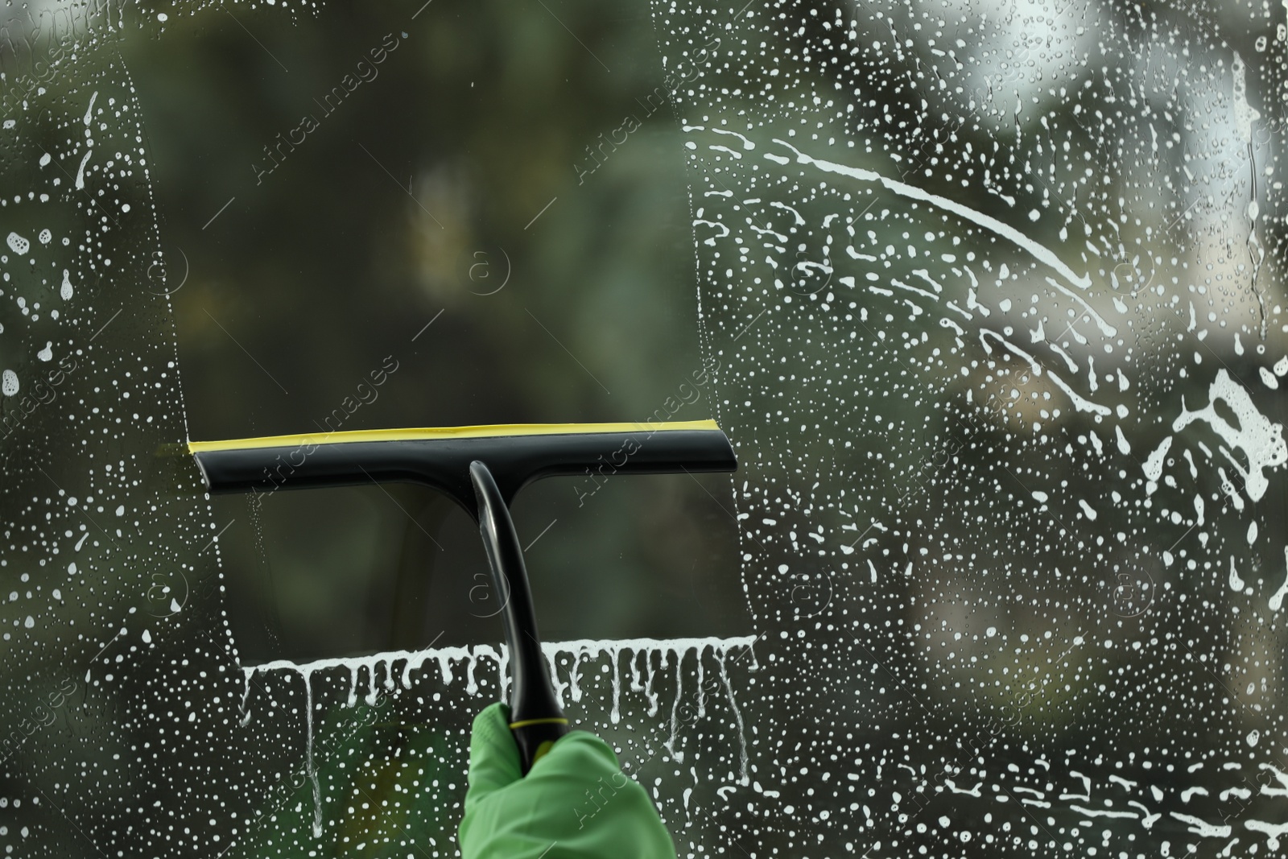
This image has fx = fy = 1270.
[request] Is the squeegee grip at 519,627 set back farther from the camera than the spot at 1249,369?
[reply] No.
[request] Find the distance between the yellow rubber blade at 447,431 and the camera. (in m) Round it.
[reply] It's 0.70 m away.
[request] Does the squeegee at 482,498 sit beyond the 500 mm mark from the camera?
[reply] Yes.
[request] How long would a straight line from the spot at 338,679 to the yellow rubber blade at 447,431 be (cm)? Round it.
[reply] roughly 15 cm
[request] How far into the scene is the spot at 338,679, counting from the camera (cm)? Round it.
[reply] 71 cm from the camera.
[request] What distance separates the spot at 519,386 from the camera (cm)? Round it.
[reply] About 72 cm from the camera.
